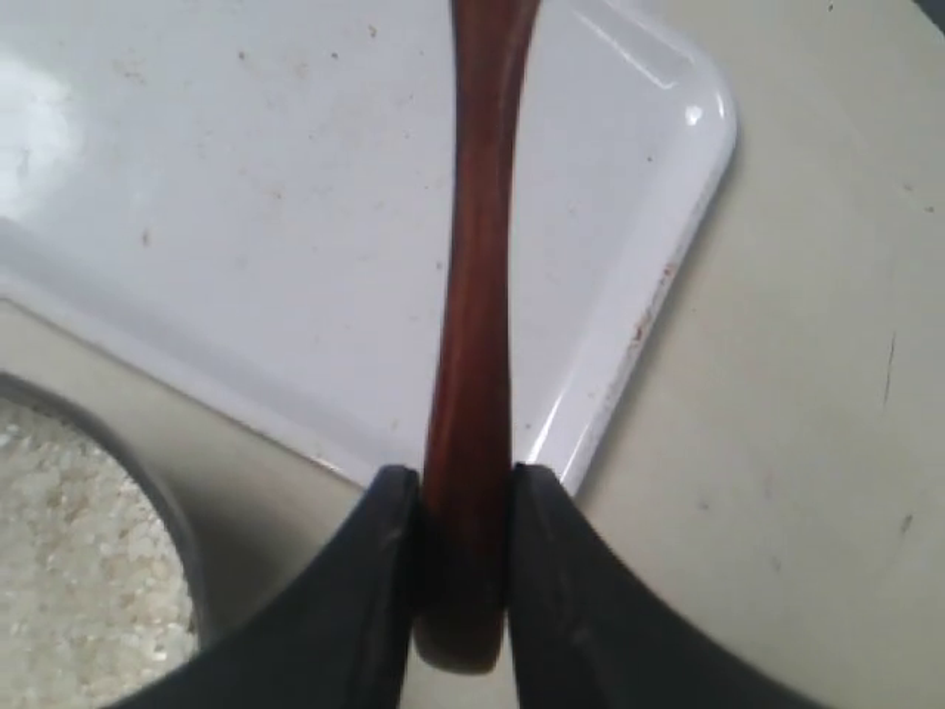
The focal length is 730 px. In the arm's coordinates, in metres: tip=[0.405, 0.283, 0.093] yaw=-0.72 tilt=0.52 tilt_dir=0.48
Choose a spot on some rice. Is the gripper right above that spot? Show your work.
Rice: at (96, 612)
Spot straight below the gripper: (467, 518)
Gap right in the image ~ -0.071 m
Gap up in the image ~ -0.029 m
Image right, in the arm's axes = (cos(yaw), sin(yaw)) = (cos(-0.72), sin(-0.72)) = (0.752, -0.659)
Image up, in the arm's axes = (-sin(yaw), cos(yaw)) = (0.659, 0.752)
Move = gap right * image right + gap up * image up = -0.071 * (0.752, -0.659) + (-0.029) * (0.659, 0.752) = (-0.073, 0.025) m
Target = tip + move = (0.405, 0.283) + (-0.073, 0.025) = (0.332, 0.308) m
Length of the move = sqrt((-0.073)**2 + 0.025**2) = 0.077 m
Lined up (within 0.02 m)? 0.077 >= 0.02, so no
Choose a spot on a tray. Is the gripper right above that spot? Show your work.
Tray: at (228, 169)
Spot straight below the gripper: (467, 518)
Gap right in the image ~ -0.054 m
Gap up in the image ~ 0.092 m
Image right, in the arm's axes = (cos(yaw), sin(yaw)) = (cos(-0.72), sin(-0.72)) = (0.752, -0.659)
Image up, in the arm's axes = (-sin(yaw), cos(yaw)) = (0.659, 0.752)
Move = gap right * image right + gap up * image up = -0.054 * (0.752, -0.659) + 0.092 * (0.659, 0.752) = (0.020, 0.105) m
Target = tip + move = (0.405, 0.283) + (0.020, 0.105) = (0.425, 0.388) m
Length of the move = sqrt(0.020**2 + 0.105**2) = 0.107 m
Lined up (within 0.02 m)? 0.107 >= 0.02, so no
